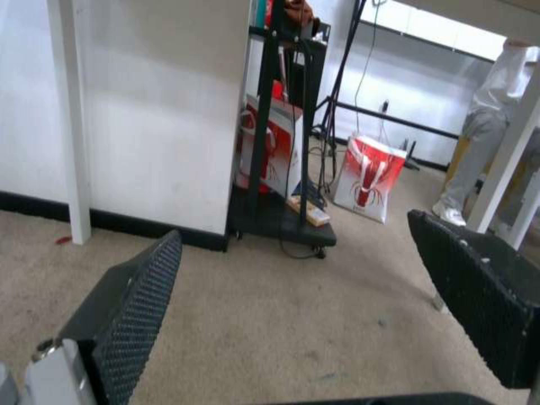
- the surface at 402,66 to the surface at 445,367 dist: 2.64 meters
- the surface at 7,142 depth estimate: 0.80 meters
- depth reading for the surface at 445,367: 0.76 meters
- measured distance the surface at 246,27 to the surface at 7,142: 0.75 meters
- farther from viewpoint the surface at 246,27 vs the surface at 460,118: the surface at 460,118
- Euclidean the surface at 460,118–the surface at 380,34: 1.19 meters
